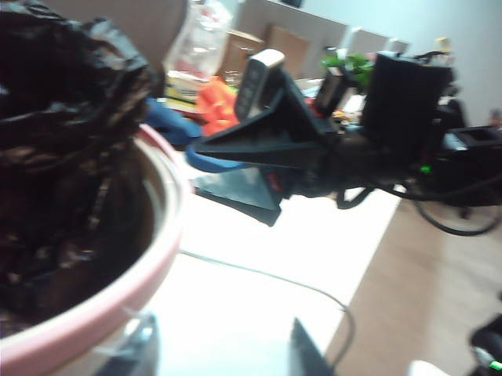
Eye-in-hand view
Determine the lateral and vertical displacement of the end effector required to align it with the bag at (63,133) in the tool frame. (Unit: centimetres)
left: 7 cm and up: 3 cm

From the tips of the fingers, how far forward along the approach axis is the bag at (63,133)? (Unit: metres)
approx. 0.07 m

